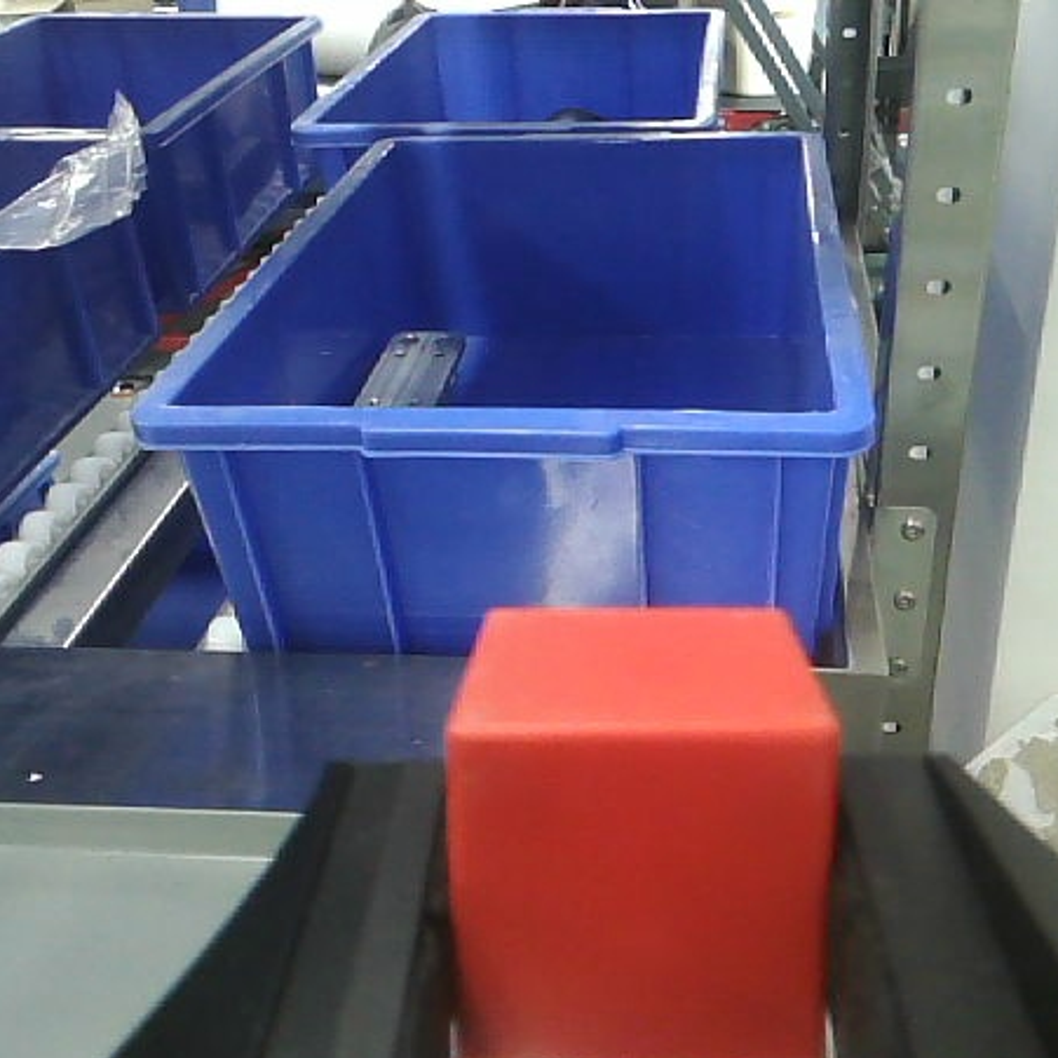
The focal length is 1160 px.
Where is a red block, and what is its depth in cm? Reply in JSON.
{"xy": [643, 756], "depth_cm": 9.4}
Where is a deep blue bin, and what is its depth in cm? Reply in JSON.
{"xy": [216, 87], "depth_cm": 104.7}
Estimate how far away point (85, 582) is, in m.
0.67
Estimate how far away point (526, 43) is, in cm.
127.4
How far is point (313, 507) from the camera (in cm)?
56.0
